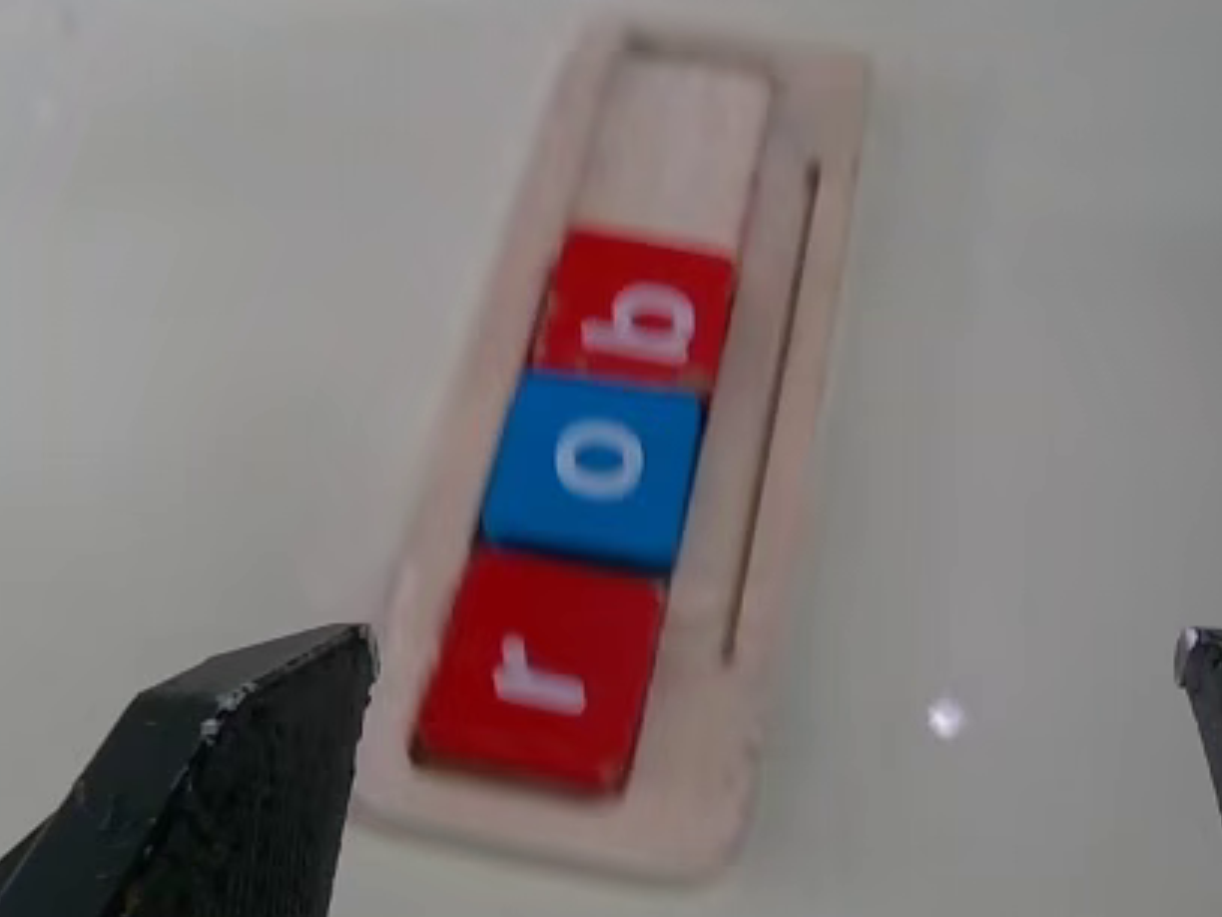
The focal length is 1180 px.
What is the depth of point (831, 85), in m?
0.236
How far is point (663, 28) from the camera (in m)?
0.240
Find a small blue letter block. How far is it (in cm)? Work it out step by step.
Position in the image: (594, 465)
Opposite edges: (499, 452), (691, 486)
Span in pixels = sqrt((691 - 499)**2 + (486 - 452)**2) = 195 px
Actual span ~ 3.1 cm
Depth = focal length * actual span / span in pixels = 1180 * 3.1 / 195 = 18.8 cm
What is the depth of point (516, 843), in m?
0.169
